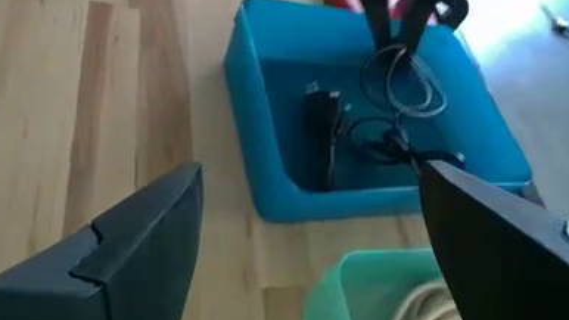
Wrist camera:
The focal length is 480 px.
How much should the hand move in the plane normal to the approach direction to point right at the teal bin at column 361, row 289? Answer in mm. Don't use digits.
right fifty-five millimetres; down two hundred nine millimetres
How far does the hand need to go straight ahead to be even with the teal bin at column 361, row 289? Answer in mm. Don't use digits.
one hundred ninety-four millimetres
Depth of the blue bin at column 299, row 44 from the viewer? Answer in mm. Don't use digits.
four hundred seventy-two millimetres
